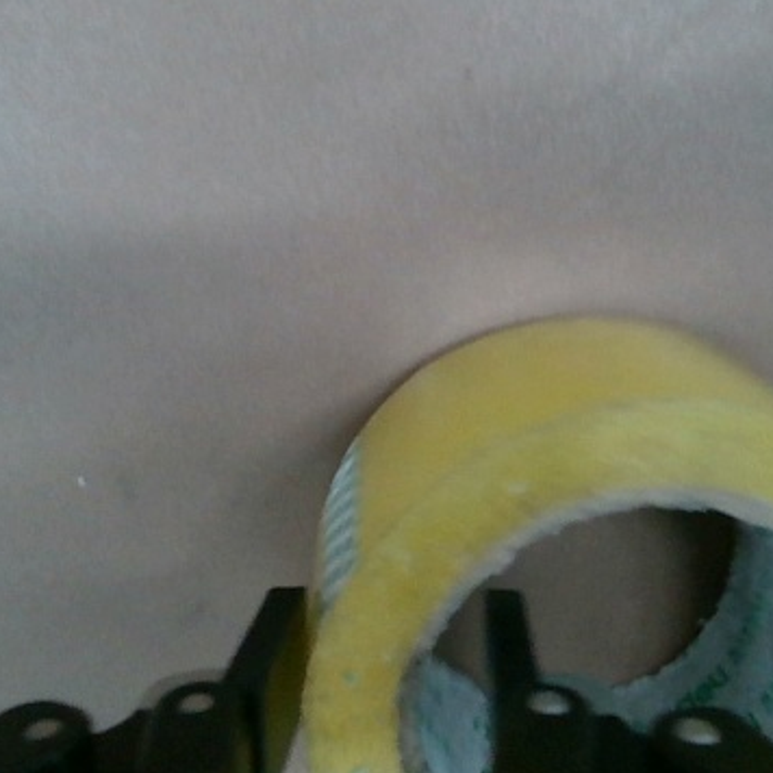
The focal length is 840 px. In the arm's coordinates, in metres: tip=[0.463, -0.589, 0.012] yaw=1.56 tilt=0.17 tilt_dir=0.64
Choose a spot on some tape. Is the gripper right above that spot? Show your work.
Tape: at (541, 428)
Spot straight below the gripper: (392, 670)
Gap right in the image ≈ 0.023 m
Gap up in the image ≈ 0.057 m
Image right, in the arm's axes = (cos(yaw), sin(yaw)) = (cos(1.56), sin(1.56)) = (0.011, 1.000)
Image up, in the arm's axes = (-sin(yaw), cos(yaw)) = (-1.000, 0.011)
Move = gap right × image right + gap up × image up = 0.023 × (0.011, 1.000) + 0.057 × (-1.000, 0.011) = (-0.057, 0.024) m
New position = tip + move = (0.463, -0.589) + (-0.057, 0.024) = (0.406, -0.565) m
Length of the move = √((-0.057)² + 0.024²) = 0.062 m
Lined up (within 0.02 m)? 0.062 ≥ 0.02, so no
